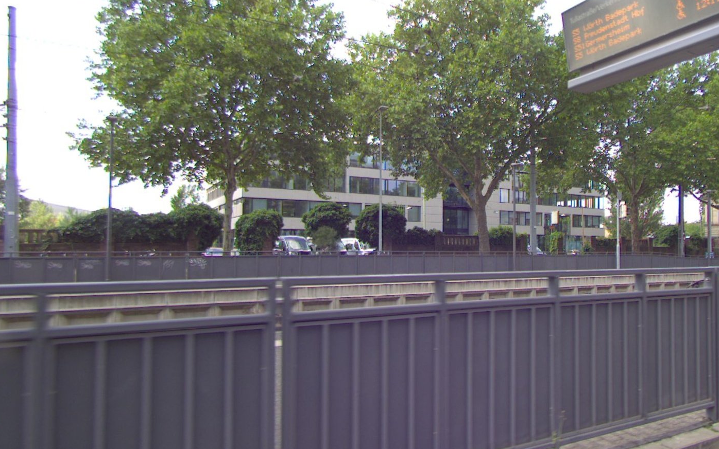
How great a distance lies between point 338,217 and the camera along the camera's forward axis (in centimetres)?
3754

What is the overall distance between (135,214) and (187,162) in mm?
5886

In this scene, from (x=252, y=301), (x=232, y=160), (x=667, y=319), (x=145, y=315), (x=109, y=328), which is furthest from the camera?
(x=232, y=160)

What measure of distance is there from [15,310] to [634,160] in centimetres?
3550

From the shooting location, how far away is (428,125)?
26098 millimetres

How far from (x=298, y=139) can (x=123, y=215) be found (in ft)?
42.7

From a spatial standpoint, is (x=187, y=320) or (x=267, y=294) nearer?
(x=187, y=320)

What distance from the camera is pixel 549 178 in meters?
43.6

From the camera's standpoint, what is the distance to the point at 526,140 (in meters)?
32.8

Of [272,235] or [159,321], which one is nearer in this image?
[159,321]

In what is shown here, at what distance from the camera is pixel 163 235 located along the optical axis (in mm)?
33155

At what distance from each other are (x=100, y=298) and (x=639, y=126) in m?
36.0

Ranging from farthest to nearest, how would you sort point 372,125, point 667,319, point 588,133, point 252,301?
point 588,133
point 372,125
point 252,301
point 667,319

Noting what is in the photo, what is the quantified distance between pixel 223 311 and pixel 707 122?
112 feet

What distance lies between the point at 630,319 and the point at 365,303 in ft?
36.7

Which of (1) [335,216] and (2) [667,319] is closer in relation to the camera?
(2) [667,319]

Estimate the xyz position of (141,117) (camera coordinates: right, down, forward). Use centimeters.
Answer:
(-897, -430, 2220)

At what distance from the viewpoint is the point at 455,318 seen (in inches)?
265

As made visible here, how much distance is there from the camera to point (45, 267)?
48.3 ft

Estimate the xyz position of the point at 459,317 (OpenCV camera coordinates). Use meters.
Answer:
(1.36, 1.20, 6.72)

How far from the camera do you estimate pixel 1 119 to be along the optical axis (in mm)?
22154

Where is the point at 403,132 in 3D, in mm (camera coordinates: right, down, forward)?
(2417, -4782, 27404)

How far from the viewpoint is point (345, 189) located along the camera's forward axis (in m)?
75.6
